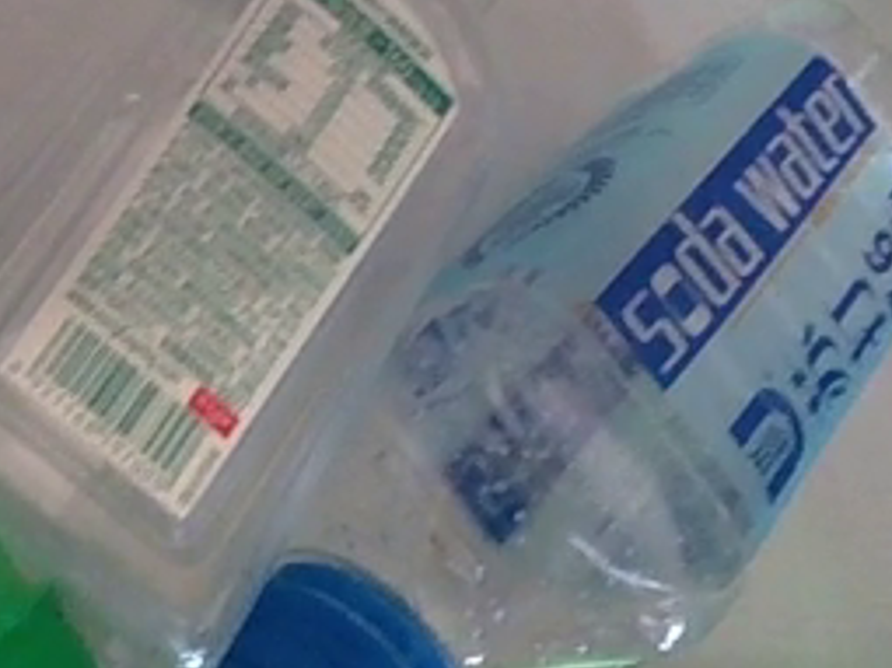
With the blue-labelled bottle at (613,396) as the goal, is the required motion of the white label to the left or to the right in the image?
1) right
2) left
1

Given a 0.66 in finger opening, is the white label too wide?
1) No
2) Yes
2

